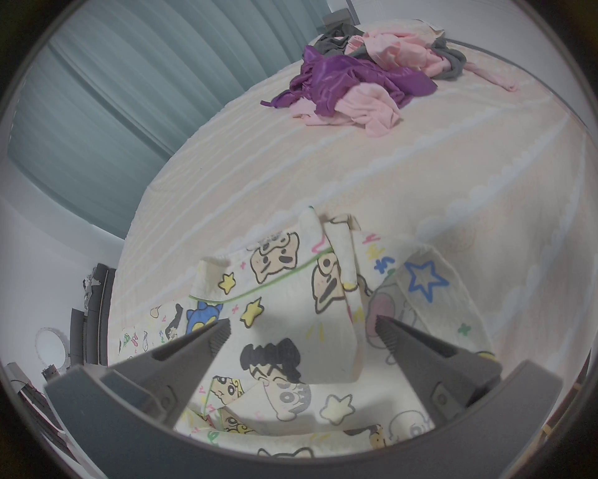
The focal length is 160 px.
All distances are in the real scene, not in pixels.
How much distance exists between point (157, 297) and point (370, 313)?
1.076ft

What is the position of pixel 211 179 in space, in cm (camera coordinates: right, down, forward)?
(-17.2, -12.0, 28.5)

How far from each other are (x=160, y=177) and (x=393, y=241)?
1.137 m

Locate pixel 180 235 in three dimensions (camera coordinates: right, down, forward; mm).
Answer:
(-213, -8, 253)

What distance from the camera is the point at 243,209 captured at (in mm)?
192

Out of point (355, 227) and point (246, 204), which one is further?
point (246, 204)

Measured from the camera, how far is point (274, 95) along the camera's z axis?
1.244ft

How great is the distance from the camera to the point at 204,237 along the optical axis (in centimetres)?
21.0

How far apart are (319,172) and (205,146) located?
51.0cm

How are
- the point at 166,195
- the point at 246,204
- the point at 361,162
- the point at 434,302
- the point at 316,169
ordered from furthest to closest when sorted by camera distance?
1. the point at 166,195
2. the point at 246,204
3. the point at 316,169
4. the point at 361,162
5. the point at 434,302

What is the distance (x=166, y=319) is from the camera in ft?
0.607

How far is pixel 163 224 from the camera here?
335 mm

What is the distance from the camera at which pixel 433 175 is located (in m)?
0.107

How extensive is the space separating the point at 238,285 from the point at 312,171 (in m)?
0.139

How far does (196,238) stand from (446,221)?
292 mm

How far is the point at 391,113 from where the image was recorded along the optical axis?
0.441 feet

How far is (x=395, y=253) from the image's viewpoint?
102 mm

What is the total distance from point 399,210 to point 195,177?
438mm

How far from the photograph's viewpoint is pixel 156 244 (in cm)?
31.4

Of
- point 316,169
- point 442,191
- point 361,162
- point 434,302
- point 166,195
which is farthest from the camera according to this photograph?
point 166,195

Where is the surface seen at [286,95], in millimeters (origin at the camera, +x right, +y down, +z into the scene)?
(-24, -289, 255)

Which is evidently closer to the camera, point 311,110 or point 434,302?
point 434,302

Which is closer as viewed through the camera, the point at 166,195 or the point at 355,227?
the point at 355,227
